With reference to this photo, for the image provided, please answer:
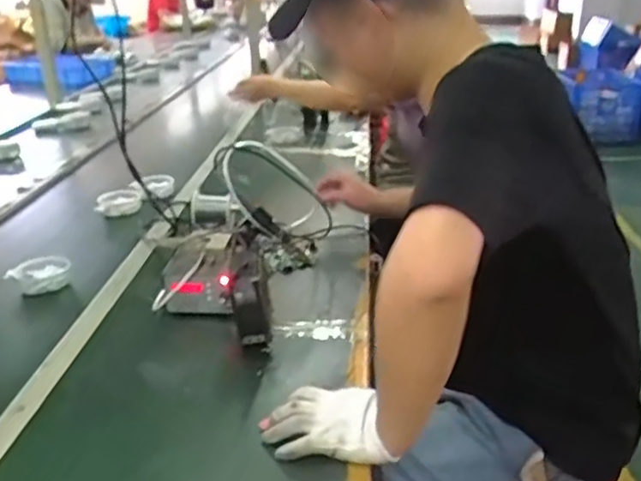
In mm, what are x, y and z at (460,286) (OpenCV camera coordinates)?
(120, 40, 554)

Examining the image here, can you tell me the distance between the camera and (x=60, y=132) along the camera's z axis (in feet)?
7.019

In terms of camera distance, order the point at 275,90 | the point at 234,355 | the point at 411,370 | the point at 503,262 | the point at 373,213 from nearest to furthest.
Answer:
the point at 411,370
the point at 503,262
the point at 234,355
the point at 373,213
the point at 275,90

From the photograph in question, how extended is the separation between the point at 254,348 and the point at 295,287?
0.634 feet

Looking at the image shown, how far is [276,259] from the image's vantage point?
1171 mm

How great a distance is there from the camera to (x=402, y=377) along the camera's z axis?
62.6 cm

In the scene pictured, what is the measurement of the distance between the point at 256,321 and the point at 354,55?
14.70 inches

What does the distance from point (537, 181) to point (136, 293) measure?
0.665m

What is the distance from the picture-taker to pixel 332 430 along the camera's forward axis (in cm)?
70.5

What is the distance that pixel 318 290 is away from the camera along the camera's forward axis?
1.082 metres

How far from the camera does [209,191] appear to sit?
107.4 centimetres

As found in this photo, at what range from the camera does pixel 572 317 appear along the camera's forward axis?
0.831 meters

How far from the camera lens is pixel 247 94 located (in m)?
2.095

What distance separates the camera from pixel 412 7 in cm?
85.6

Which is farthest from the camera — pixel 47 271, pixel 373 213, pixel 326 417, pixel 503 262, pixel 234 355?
pixel 373 213

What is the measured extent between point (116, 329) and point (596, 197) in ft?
2.220

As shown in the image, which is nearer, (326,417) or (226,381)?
(326,417)

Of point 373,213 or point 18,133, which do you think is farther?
point 18,133

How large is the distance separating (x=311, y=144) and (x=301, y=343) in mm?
1185

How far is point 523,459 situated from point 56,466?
56.1cm

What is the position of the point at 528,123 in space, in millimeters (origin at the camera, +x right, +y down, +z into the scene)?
(224, -127, 693)

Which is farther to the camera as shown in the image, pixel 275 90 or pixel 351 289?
pixel 275 90

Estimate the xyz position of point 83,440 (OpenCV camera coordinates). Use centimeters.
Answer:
(-26.1, 22.0, 72.8)
